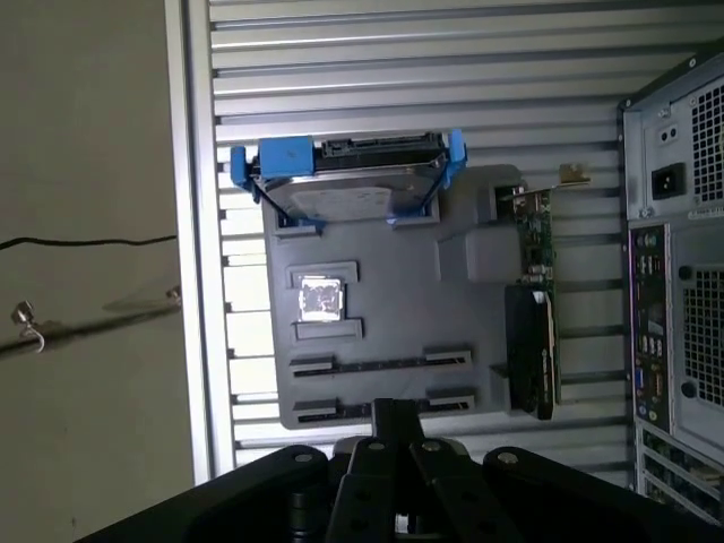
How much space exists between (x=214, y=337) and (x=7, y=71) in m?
1.273

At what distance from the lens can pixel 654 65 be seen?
1.224 feet

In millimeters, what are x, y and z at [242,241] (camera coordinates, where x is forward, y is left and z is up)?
(377, 101, 29)

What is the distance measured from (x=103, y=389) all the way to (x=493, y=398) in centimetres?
117.2

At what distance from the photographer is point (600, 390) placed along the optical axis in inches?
14.97

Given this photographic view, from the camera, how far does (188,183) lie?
37.4 cm

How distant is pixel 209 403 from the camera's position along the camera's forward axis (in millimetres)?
382

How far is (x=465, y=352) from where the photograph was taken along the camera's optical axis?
1.148ft

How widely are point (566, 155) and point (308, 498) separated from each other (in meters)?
0.363

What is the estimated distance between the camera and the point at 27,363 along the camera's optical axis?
119.1cm

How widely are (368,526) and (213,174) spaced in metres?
0.348

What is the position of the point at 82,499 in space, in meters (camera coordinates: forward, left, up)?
(1.204, 0.765, -0.608)

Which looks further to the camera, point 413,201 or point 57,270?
point 57,270

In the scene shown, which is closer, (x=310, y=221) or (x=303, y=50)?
(x=310, y=221)

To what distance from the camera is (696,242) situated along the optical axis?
29.4cm

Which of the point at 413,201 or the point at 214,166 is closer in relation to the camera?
the point at 413,201

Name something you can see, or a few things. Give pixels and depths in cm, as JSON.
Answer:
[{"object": "square chip", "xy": [319, 300], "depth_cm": 35.9}, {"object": "grey parts holder", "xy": [396, 304], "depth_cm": 37.0}, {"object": "metal bracket", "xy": [574, 174], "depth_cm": 25.2}]

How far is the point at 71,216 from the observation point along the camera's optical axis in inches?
46.27
